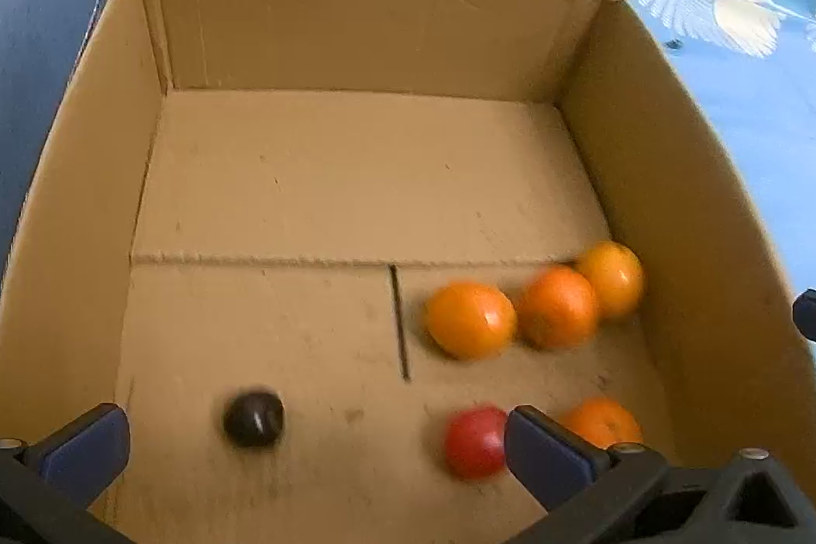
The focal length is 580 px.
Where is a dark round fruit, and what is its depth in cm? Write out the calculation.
Location: (253, 417)
Edges: (220, 419), (285, 419)
Size in pixels = 285 - 220 = 65 px
Actual size: about 2.6 cm
Depth = focal length * actual size / size in pixels = 580 * 2.6 / 65 = 23.2 cm
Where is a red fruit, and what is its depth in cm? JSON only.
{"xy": [476, 442], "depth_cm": 21.7}
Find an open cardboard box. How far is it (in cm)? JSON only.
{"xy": [683, 186], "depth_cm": 23.8}
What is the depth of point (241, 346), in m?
0.263
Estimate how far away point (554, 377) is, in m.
0.259
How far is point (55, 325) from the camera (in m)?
0.190
